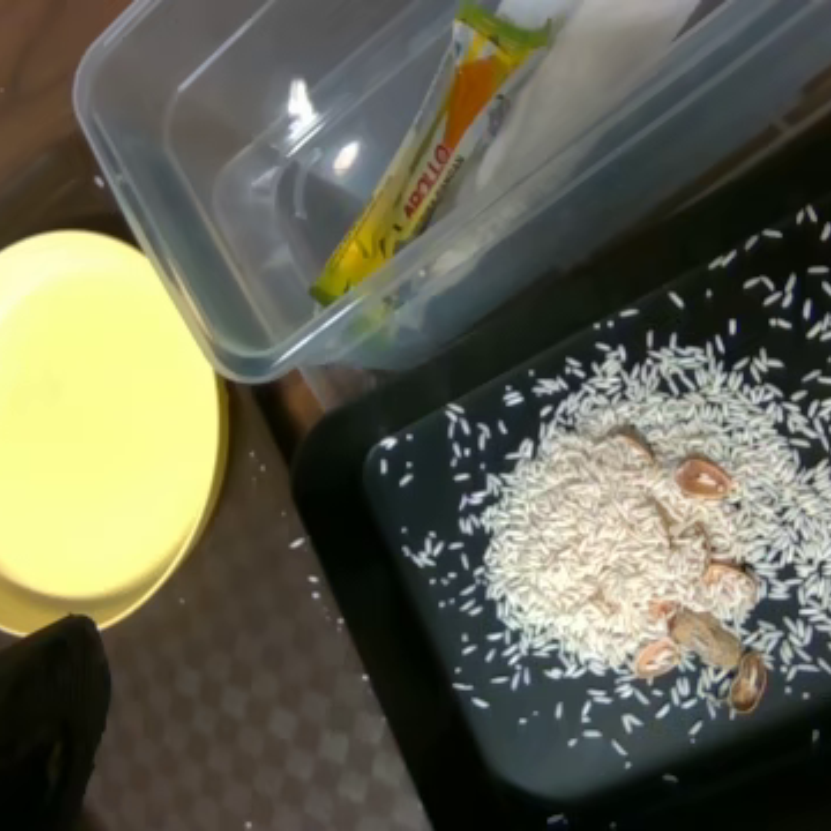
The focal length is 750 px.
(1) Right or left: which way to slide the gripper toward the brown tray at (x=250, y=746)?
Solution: left
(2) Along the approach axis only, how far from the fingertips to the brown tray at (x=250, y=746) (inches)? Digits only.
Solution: 6.2
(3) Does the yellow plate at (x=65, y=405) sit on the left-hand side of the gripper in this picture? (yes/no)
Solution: yes
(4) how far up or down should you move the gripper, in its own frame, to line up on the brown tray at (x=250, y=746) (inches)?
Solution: down: 7.5
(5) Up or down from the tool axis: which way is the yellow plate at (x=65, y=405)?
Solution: down
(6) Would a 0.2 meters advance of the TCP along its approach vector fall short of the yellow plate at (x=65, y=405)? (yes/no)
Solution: yes
